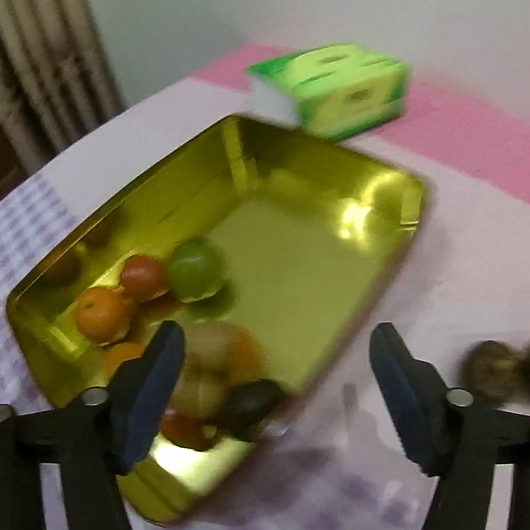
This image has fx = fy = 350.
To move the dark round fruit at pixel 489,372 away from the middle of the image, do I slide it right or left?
right
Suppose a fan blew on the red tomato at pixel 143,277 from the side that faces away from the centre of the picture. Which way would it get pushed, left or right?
right
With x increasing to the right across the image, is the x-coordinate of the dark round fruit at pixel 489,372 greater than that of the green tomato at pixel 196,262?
yes
